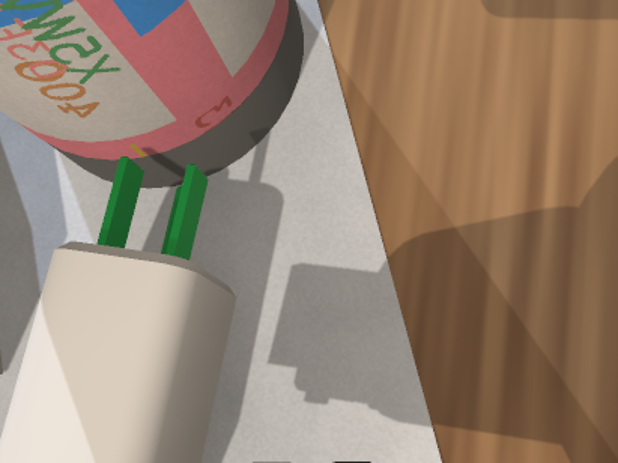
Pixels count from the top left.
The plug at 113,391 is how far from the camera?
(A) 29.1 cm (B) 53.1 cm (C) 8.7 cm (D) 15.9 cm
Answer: (C)
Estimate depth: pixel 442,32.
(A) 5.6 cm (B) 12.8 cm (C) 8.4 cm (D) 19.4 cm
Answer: (B)
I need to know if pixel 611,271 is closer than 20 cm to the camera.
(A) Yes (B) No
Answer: (A)
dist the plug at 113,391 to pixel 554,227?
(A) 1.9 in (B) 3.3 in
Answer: (B)
